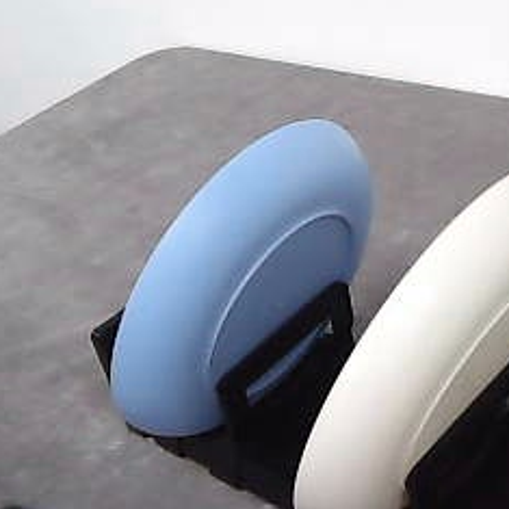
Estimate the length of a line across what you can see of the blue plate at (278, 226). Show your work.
Real span ≈ 18.5 cm
Edges: (119, 407), (356, 145)
Span in pixels = √((356 - 119)² + (407 - 145)²) = 353 px
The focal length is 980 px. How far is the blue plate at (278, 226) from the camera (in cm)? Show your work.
Depth = focal length × real span / span in pixels = 980 × 18.5 / 353 = 51.4 cm
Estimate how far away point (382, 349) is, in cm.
38.4
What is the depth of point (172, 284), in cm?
45.4
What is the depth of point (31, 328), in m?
0.729
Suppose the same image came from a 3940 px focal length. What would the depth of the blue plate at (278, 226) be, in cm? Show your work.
Depth = focal length × real span / span in pixels = 3940 × 18.5 / 353 = 206.5 cm
